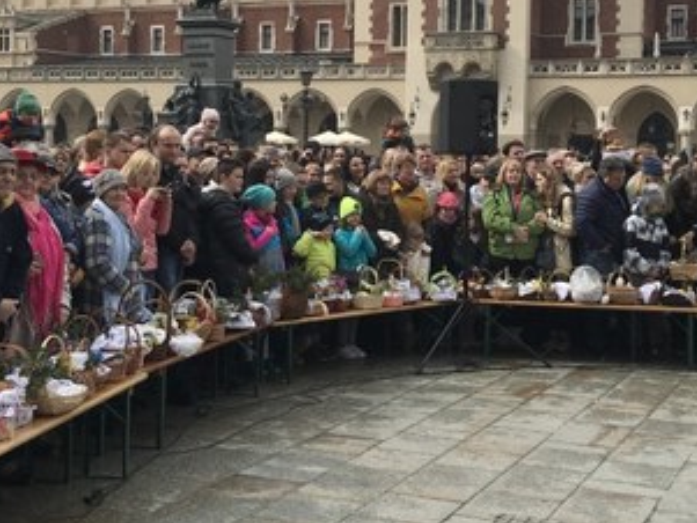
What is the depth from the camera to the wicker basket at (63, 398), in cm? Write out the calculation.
Edges: (38, 397), (87, 397)
Physical span parallel to the image plane ≈ 24.2 cm
Apparent span = 87 − 38 = 49 px
Focal length ≈ 1180 px
Depth = focal length × physical span ÷ apparent span = 1180 × 24.2 ÷ 49 = 582.8 cm
